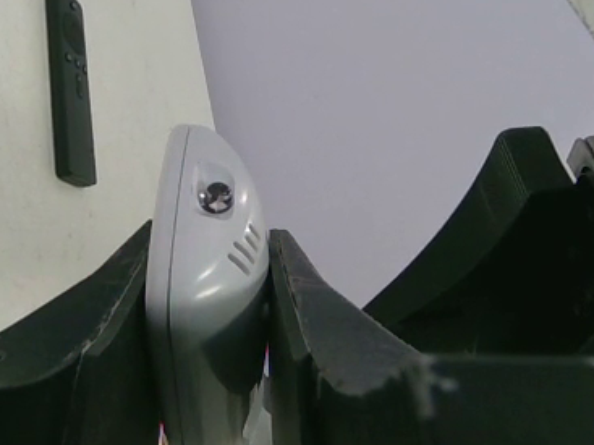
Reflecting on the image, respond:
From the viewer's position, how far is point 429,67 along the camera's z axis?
0.838 m

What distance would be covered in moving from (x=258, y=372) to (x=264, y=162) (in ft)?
2.479

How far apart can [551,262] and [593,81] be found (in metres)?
0.736

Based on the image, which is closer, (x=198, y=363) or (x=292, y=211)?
(x=198, y=363)

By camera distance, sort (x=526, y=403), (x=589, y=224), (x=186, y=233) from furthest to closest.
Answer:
(x=589, y=224), (x=186, y=233), (x=526, y=403)

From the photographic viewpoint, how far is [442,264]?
168 mm

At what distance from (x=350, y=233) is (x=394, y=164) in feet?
0.354

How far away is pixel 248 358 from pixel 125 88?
49.0 centimetres

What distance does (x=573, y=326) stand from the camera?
0.512 feet

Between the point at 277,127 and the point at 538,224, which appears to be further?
the point at 277,127

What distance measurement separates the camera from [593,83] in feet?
2.640

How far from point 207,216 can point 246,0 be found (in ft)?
2.727

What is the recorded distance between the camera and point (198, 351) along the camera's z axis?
4.32 inches

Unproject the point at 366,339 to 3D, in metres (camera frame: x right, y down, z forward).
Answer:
(0.009, 0.015, 0.085)

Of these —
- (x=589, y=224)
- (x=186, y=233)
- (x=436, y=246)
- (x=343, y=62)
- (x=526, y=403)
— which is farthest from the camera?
(x=343, y=62)

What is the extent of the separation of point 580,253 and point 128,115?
476 mm

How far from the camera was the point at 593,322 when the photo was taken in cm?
14.7

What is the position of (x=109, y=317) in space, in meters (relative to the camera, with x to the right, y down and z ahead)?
(-0.027, 0.013, 0.090)

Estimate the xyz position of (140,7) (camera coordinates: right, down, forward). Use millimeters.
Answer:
(-166, -228, 647)

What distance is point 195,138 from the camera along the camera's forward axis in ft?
0.410

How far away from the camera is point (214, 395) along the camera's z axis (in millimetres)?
119

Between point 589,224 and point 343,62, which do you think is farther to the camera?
point 343,62

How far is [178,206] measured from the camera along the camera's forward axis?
11.4cm
